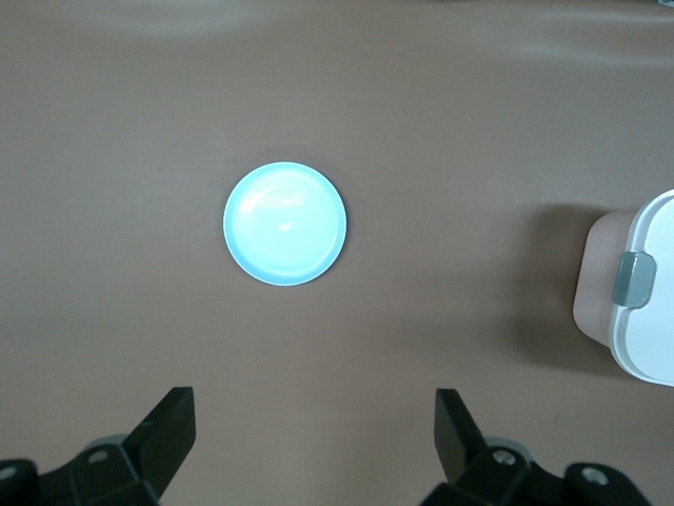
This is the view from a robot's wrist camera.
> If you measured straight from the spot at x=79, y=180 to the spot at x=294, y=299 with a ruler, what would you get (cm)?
38.2 cm
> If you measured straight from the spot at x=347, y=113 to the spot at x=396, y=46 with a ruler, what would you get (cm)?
12.4 cm
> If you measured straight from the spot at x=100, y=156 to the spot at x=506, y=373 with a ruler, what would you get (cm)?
72.0 cm
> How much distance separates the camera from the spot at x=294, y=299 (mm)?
I'd say 640 mm.
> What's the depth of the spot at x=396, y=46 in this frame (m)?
Close to 0.612 m.
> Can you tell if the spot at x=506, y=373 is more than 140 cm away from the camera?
no
